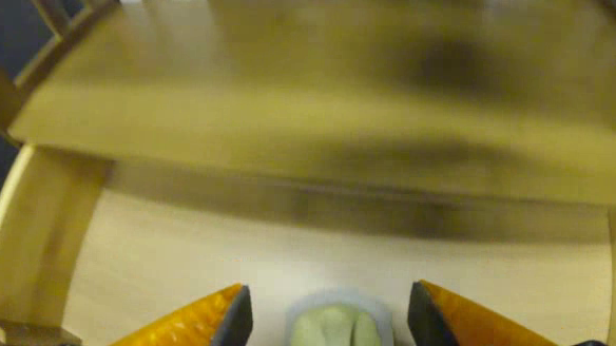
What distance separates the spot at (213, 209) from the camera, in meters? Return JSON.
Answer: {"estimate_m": 0.254}
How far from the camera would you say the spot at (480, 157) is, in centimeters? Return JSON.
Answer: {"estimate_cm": 14.2}
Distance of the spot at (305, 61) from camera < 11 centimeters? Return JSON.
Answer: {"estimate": false}
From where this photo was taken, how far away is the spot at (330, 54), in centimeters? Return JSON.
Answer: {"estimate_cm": 18.8}
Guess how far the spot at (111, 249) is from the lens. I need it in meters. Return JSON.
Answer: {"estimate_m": 0.241}
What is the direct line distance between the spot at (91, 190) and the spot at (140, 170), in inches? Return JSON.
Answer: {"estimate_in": 2.1}
